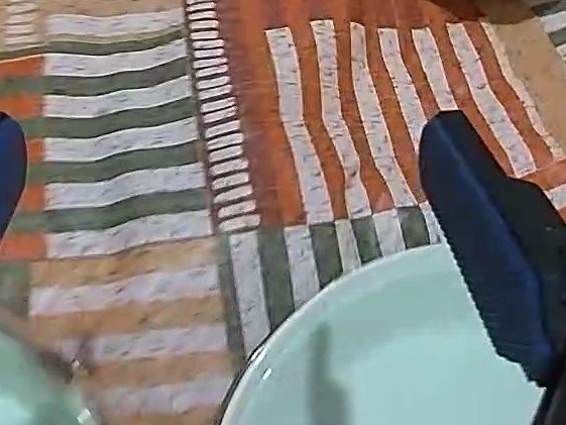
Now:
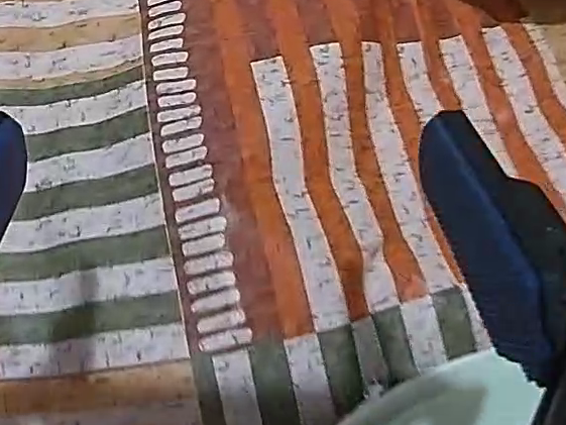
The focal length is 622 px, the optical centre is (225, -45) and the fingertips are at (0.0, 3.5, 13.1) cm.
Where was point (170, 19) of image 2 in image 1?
out of view
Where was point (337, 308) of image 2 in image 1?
[324, 208]
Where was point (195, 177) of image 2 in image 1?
[221, 105]
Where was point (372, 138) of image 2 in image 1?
[355, 93]
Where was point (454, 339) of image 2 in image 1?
[413, 242]
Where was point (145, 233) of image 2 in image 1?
[181, 146]
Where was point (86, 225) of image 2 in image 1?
[135, 140]
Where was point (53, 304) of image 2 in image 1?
[105, 200]
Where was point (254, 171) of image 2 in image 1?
[266, 104]
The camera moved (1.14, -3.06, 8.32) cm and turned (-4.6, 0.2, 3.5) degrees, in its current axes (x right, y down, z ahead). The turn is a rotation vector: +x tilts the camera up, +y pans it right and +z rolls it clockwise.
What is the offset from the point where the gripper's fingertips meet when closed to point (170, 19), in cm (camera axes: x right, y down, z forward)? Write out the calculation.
Match in image 1: out of view, so can't triangulate
Depth by eye ≈ 25.9 cm
Right of the camera = (x - centre x) · depth / focal length = (170 - 225) · 25.9 / 622 = -2.3 cm
Down from the camera = (y - centre y) · depth / focal length = (19 - (-45)) · 25.9 / 622 = 2.7 cm
Offset = (right, down, depth) - fingertips = (-2.3, 2.7, 25.9) - (0.0, 3.5, 13.1) = (-2.3, -0.8, 12.8) cm
If I closed now, would that point be between the fingertips? no
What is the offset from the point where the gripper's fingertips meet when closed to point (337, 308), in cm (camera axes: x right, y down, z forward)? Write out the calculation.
Match in image 1: (324, 208)
Lens distortion: too large to triangulate
Depth by eye ≈ 18.4 cm
Right of the camera ≈ 3.8 cm
Down from the camera ≈ 12.0 cm
Offset = (right, down, depth) - fingertips = (3.8, 12.0, 18.4) - (0.0, 3.5, 13.1) = (3.8, 8.5, 5.3) cm
If I closed now, would that point be between the fingertips? no
